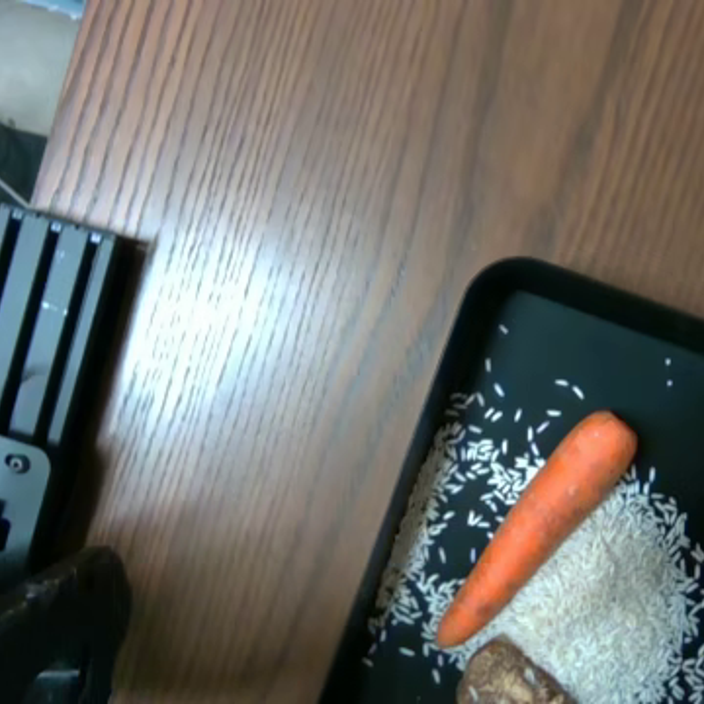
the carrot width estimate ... 2.6 cm.
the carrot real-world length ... 13.3 cm.
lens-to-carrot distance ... 28.1 cm.
